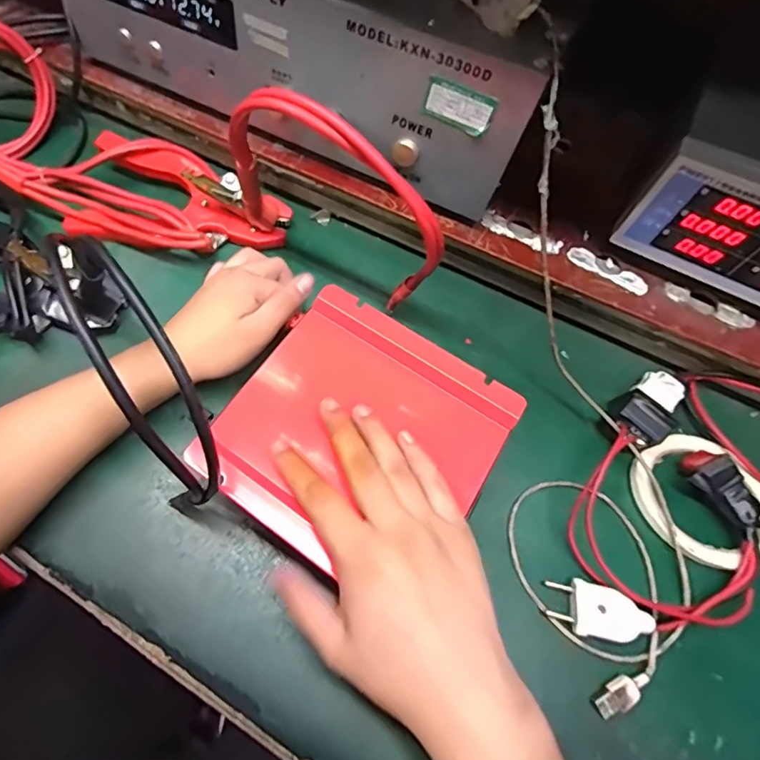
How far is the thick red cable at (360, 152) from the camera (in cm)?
38.1
